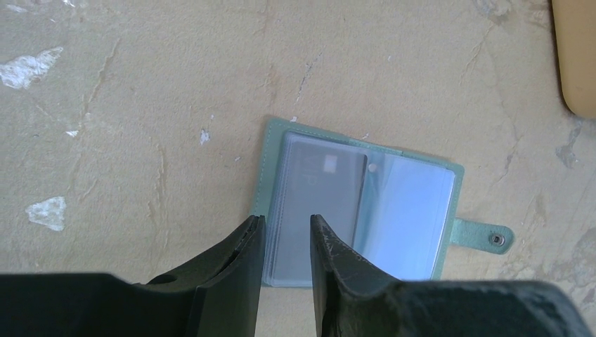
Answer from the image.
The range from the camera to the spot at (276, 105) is 7.4 inches.
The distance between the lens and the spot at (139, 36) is 6.2 inches.
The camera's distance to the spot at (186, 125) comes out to 6.7 inches.
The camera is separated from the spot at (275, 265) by 7.2 inches.
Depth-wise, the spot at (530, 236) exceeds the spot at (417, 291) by 10.0 inches.
